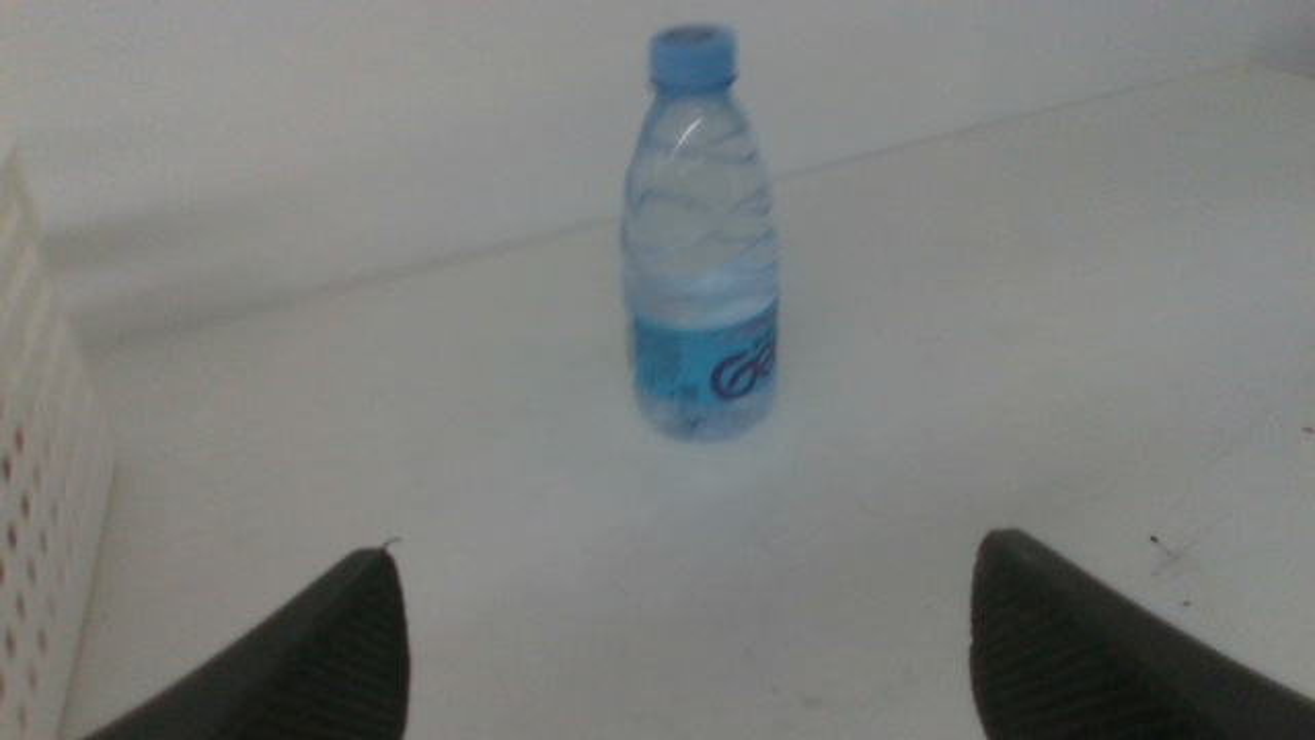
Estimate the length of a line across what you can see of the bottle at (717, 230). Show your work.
Actual size ≈ 6.2 cm
Edges: (620, 239), (774, 226)
Apparent size = √((774 − 620)² + (239 − 226)²) = 155 px
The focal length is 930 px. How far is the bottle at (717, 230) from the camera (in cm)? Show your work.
Distance = focal length × actual size ÷ apparent size = 930 × 6.2 ÷ 155 = 37.2 cm
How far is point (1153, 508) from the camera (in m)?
0.350
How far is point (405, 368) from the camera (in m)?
0.468
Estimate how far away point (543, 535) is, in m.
0.364
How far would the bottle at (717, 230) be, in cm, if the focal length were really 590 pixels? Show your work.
Distance = focal length × actual size ÷ apparent size = 590 × 6.2 ÷ 155 = 23.6 cm
